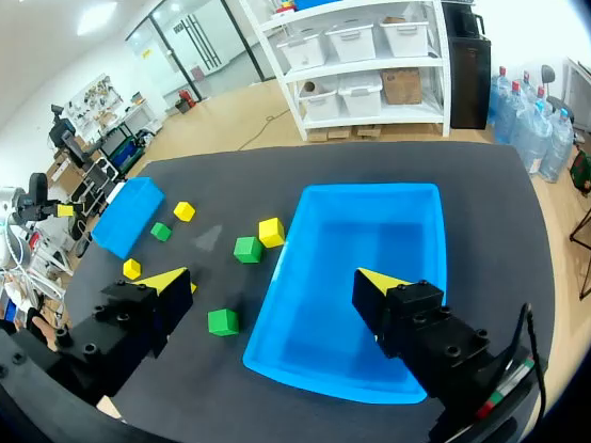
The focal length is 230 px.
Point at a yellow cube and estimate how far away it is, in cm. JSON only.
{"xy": [271, 232], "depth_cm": 32.3}
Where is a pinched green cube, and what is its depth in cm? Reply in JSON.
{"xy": [160, 232], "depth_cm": 44.0}
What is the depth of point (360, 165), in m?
0.383
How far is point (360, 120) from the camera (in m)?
1.465
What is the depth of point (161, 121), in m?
4.553
